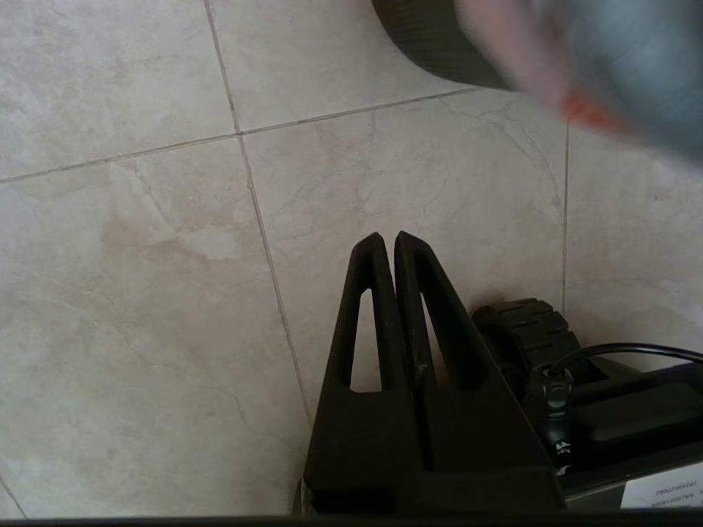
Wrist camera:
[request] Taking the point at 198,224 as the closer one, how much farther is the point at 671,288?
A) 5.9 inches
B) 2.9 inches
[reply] A
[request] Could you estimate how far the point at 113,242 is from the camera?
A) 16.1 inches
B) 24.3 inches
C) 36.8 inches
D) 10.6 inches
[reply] A
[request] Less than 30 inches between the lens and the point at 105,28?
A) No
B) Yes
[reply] B
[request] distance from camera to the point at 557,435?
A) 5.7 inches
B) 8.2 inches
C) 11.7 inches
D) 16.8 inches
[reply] C
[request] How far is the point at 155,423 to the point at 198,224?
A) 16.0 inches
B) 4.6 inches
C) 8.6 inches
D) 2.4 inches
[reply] C
